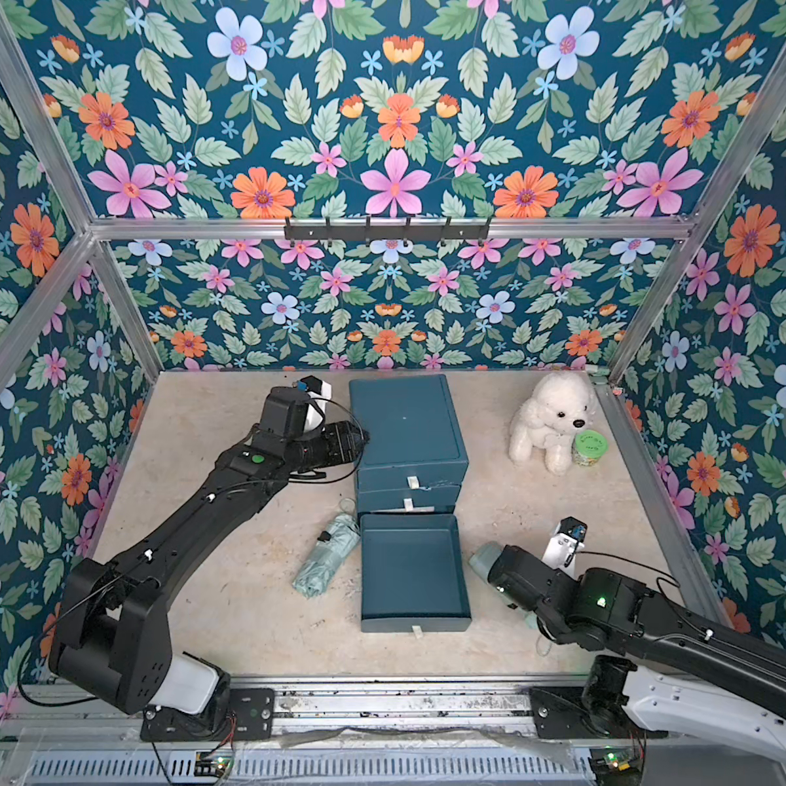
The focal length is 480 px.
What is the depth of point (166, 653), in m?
0.47
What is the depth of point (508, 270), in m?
1.05
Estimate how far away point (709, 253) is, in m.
0.94
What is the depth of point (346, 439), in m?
0.75
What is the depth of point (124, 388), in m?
1.14
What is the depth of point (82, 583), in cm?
43.4
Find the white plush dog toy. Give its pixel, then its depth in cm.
(562, 405), 92.5 cm
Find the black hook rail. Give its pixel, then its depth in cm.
(408, 233), 93.6 cm
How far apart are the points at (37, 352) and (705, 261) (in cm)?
126.8
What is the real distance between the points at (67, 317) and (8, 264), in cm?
16.2
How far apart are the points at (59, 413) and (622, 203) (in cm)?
114.6
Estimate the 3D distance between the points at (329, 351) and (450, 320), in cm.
30.9
